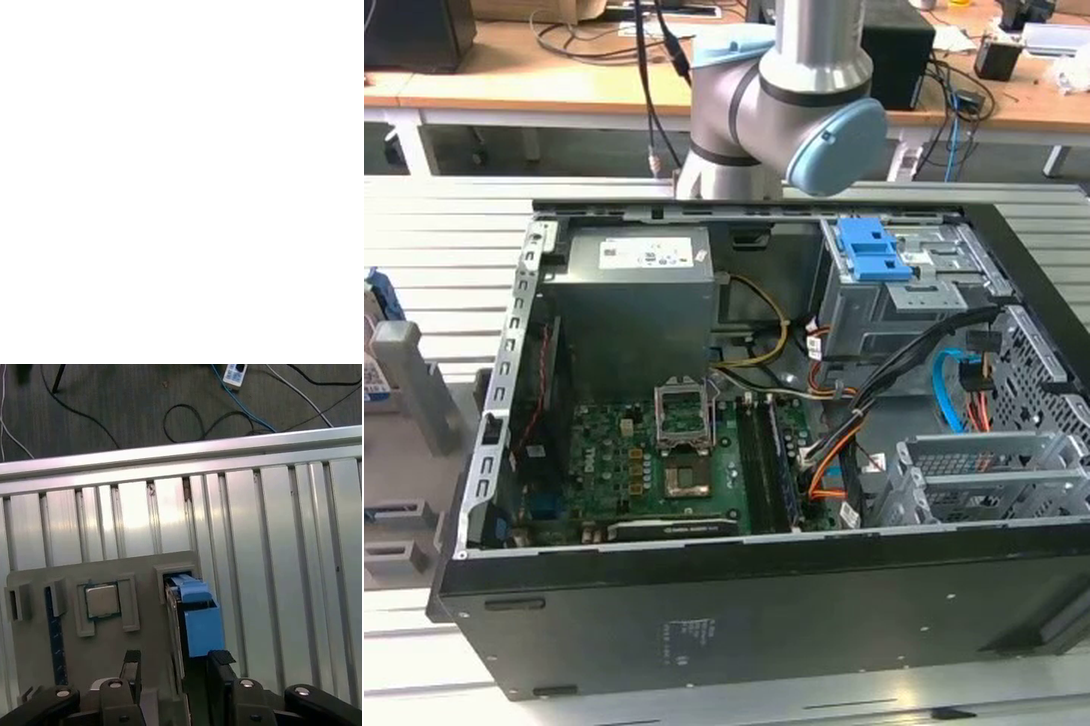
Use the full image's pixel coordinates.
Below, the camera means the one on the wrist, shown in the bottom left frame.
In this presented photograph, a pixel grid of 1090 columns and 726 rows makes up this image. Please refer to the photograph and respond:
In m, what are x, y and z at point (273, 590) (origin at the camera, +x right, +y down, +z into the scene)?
(0.103, 0.051, 0.343)

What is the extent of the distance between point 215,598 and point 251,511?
10.5 cm

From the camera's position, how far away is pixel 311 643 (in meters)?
0.344

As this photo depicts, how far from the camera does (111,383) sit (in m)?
1.171

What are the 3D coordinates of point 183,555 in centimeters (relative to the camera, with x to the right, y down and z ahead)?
(0.2, 1.1, 32.3)

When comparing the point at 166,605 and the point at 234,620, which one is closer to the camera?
the point at 166,605

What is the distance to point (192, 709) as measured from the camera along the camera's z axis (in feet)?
0.563

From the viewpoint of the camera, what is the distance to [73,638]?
1.011 ft

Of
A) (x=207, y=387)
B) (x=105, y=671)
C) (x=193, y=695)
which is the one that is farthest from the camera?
(x=207, y=387)

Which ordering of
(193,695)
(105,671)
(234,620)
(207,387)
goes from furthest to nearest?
(207,387), (234,620), (105,671), (193,695)

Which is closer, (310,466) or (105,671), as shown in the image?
(105,671)

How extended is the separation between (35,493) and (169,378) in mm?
1074

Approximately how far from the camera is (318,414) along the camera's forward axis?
4.128ft

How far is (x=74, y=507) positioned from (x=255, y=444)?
0.697ft

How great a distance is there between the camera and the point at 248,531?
13.42 inches

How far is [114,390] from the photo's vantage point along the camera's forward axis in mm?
1172

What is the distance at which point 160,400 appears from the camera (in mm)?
1189

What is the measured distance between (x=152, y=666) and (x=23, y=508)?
22.2 cm

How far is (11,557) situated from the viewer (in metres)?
0.316

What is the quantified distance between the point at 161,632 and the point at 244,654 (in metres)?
0.098

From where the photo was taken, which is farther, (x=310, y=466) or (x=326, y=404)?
(x=326, y=404)

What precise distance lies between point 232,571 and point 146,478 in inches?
5.51

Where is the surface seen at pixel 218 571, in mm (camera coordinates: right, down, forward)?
(41, 30, 335)
